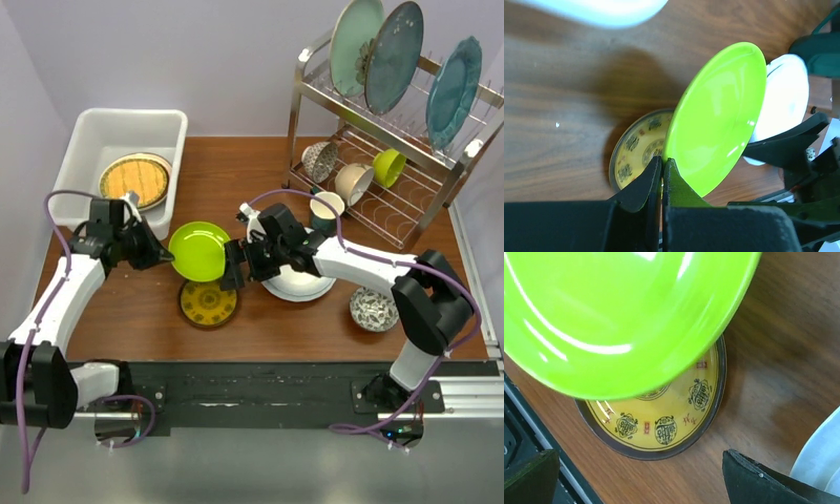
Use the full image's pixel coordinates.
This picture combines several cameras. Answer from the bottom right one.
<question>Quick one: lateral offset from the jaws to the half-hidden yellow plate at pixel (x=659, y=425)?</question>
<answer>Roughly 1.6 cm to the right.</answer>
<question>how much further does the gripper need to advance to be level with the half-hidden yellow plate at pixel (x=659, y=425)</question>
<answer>6.5 cm from the fingertips.</answer>
